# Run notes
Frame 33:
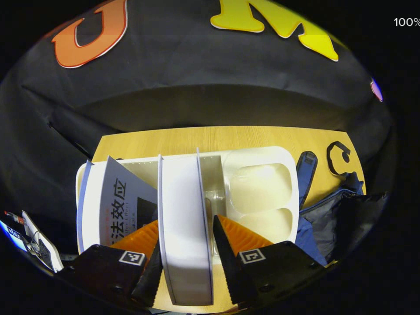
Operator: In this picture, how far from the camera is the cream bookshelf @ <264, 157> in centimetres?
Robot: Around 17.0 centimetres.
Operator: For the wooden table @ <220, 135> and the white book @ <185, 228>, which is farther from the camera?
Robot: The wooden table.
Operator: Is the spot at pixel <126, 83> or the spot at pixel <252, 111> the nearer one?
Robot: The spot at pixel <126, 83>.
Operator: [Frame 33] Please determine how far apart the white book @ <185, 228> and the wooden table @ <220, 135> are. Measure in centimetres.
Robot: Around 35.9 centimetres.
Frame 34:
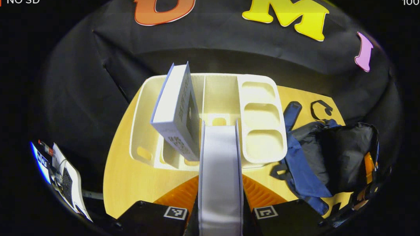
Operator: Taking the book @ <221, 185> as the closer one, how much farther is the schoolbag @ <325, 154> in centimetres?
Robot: Around 19.2 centimetres.
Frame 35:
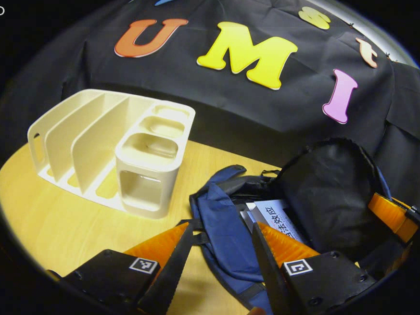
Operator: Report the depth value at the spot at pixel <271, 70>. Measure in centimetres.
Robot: Around 46.3 centimetres.
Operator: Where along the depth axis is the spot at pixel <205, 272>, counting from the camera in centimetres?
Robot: Around 18.5 centimetres.
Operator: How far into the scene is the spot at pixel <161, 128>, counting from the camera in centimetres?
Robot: Around 30.8 centimetres.
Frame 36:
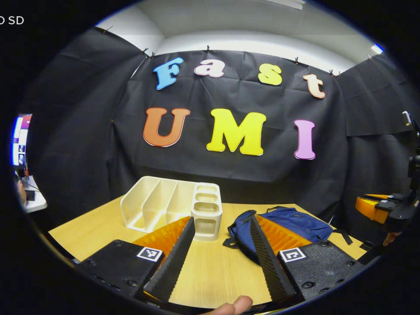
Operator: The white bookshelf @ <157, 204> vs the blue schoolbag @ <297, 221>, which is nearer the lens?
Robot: The blue schoolbag.
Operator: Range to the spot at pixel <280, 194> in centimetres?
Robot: Around 75.3 centimetres.
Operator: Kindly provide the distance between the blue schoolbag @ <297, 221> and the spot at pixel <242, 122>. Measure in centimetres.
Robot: Around 67.0 centimetres.
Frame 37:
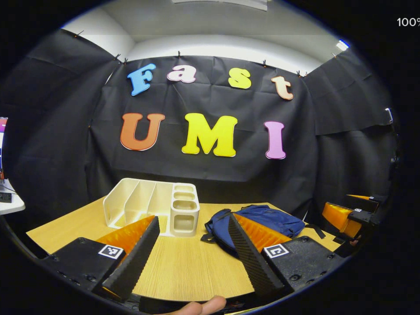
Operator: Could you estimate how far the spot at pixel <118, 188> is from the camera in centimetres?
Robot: Around 49.2 centimetres.
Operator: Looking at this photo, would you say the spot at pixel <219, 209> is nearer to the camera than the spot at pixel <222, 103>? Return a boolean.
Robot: True
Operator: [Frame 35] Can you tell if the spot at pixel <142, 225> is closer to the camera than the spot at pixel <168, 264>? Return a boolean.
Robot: False
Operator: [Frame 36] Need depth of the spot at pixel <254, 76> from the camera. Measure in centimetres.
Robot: Around 77.1 centimetres.
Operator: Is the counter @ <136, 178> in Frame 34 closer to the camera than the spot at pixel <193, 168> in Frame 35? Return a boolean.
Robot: True
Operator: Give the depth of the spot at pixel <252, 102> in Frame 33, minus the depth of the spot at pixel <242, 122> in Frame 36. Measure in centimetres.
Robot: -45.3 centimetres.
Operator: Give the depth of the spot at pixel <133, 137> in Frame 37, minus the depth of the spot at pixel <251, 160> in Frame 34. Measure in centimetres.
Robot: 58.3 centimetres.
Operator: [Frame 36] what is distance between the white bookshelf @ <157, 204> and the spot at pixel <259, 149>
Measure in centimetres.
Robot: Around 63.7 centimetres.
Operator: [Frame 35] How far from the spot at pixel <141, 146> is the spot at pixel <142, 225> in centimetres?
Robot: Around 16.3 centimetres.
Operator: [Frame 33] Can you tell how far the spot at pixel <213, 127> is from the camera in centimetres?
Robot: Around 43.7 centimetres.
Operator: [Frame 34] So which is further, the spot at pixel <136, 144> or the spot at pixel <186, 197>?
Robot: The spot at pixel <136, 144>.
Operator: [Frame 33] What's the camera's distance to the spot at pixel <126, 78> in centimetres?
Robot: Around 24.6 centimetres.
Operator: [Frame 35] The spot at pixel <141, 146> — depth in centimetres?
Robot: Around 25.7 centimetres.
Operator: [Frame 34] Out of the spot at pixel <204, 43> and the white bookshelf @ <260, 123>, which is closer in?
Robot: The white bookshelf @ <260, 123>.
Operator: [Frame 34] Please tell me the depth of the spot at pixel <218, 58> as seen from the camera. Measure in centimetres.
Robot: Around 46.3 centimetres.
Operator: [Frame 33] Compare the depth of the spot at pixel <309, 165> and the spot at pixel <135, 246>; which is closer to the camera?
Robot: The spot at pixel <135, 246>.
